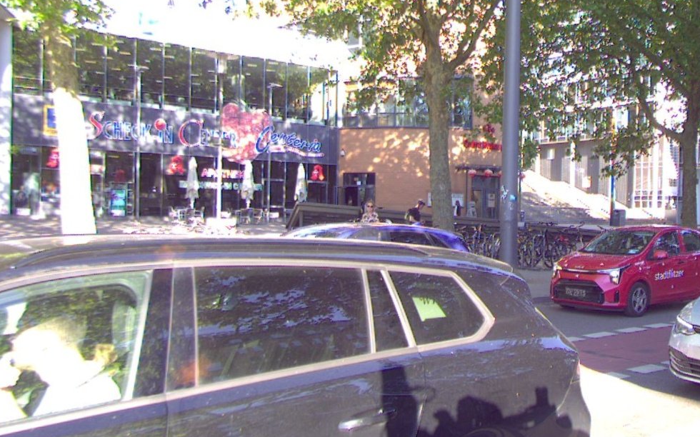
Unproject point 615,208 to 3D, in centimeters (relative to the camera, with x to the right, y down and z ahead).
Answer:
(2295, -84, 5899)

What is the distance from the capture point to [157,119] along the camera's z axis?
41.3m

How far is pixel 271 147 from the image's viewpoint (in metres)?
44.8

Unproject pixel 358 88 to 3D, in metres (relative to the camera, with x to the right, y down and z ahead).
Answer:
(0.34, -4.38, 25.02)

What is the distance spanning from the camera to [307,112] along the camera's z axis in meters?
46.0

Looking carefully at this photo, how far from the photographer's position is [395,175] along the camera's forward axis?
4517cm

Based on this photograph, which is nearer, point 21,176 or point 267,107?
point 21,176

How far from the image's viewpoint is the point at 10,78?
127 feet

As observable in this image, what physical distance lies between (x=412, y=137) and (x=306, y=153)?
6.80 metres

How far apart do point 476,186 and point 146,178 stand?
19.6 m

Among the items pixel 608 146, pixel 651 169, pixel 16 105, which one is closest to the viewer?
pixel 608 146

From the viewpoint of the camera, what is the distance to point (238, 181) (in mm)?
43785

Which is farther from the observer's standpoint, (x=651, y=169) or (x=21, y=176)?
(x=651, y=169)

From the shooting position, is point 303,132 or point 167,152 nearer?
point 167,152

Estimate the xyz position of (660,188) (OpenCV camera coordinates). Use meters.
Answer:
(32.49, -3.03, 70.87)

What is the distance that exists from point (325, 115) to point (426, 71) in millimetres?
29712

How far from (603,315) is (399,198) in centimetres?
3434

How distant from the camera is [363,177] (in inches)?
1947

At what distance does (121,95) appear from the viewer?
40.5 meters

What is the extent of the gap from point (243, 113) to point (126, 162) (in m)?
7.29

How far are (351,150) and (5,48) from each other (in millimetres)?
19646

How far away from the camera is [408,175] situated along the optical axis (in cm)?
4498

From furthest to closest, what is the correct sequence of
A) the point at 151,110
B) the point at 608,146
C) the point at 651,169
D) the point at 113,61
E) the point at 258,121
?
the point at 651,169 → the point at 113,61 → the point at 258,121 → the point at 151,110 → the point at 608,146
